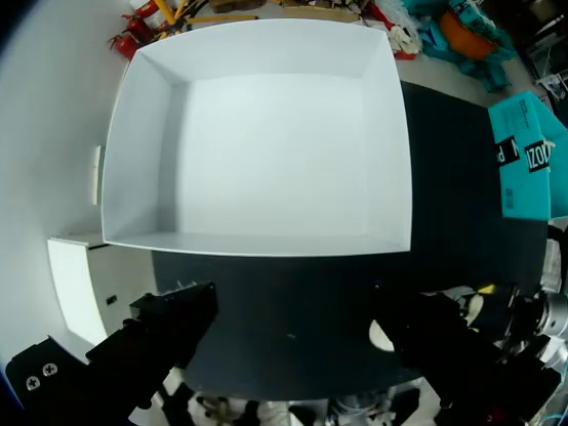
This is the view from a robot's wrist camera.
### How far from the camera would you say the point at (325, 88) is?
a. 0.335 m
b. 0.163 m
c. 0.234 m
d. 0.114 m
a

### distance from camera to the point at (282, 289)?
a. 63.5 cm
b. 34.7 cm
b

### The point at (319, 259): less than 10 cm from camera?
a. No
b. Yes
a

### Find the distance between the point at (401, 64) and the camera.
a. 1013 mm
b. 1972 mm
a

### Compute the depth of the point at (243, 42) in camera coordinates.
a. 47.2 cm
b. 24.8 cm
b

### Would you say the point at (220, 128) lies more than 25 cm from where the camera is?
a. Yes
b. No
a

